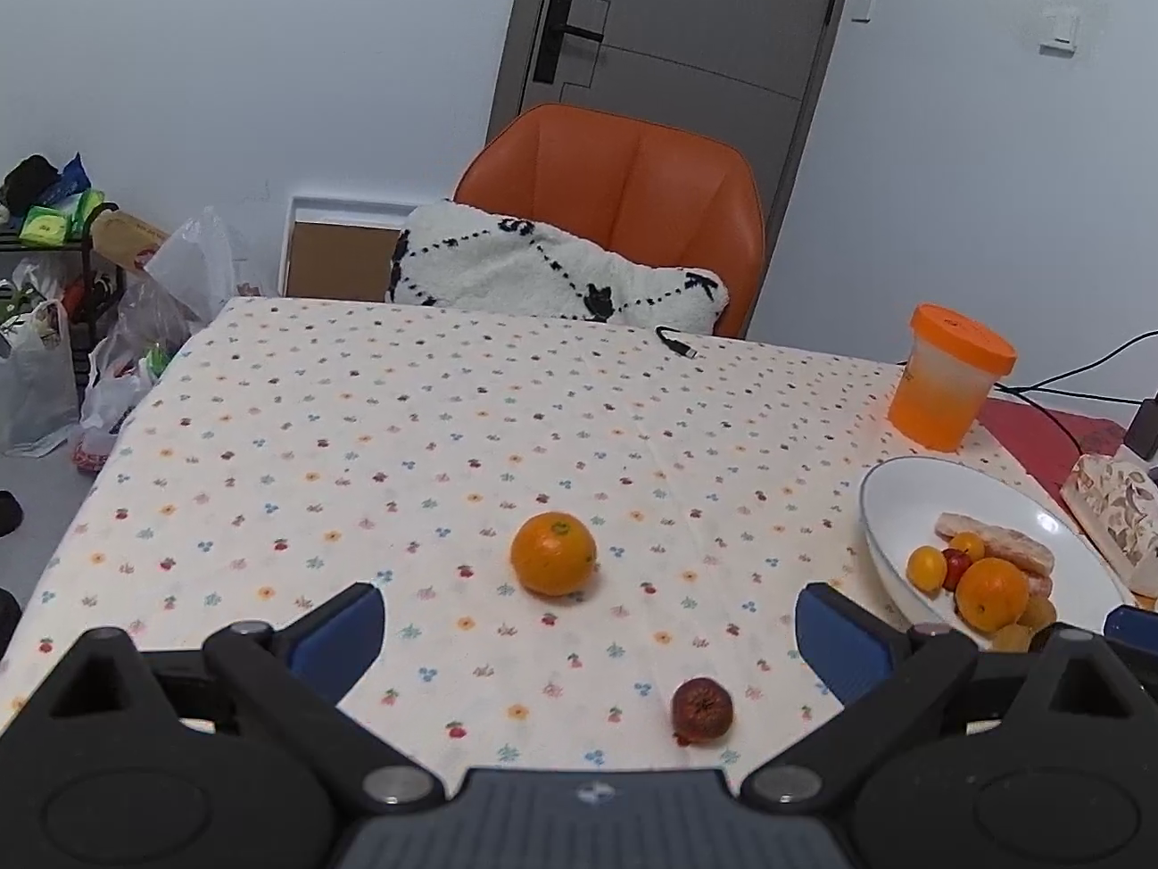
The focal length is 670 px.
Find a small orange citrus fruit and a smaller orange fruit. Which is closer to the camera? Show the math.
Small orange citrus fruit: pixel (552, 551), depth ≈ 28.5 cm
Smaller orange fruit: pixel (923, 567), depth ≈ 34.0 cm
Compare the depths: 28.5 < 34.0
Closer to the camera: small orange citrus fruit
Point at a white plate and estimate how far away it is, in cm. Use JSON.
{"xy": [904, 499], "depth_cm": 39.8}
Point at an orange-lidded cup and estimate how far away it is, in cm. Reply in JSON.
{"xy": [958, 358], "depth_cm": 48.2}
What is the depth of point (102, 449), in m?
1.18
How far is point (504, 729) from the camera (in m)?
0.23
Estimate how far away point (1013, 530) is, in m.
0.38
